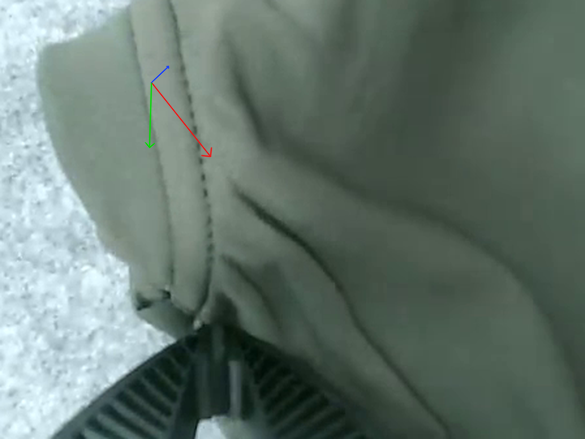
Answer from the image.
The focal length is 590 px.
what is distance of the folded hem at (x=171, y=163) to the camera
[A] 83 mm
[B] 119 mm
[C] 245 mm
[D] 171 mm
[B] 119 mm

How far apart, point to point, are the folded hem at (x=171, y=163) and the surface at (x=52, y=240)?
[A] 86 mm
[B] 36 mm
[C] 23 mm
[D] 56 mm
[B] 36 mm

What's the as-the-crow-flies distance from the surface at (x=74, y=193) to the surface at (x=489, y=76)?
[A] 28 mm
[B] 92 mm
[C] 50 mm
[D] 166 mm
[B] 92 mm

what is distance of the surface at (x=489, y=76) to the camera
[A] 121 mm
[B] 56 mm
[A] 121 mm

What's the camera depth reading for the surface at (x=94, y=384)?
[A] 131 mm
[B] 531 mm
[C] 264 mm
[A] 131 mm

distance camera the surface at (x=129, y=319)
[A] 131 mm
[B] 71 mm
[A] 131 mm

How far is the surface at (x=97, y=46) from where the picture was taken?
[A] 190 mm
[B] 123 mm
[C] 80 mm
[B] 123 mm

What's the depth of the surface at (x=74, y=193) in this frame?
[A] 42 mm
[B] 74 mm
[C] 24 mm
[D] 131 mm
[D] 131 mm

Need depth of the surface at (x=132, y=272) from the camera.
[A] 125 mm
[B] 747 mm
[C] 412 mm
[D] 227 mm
[A] 125 mm

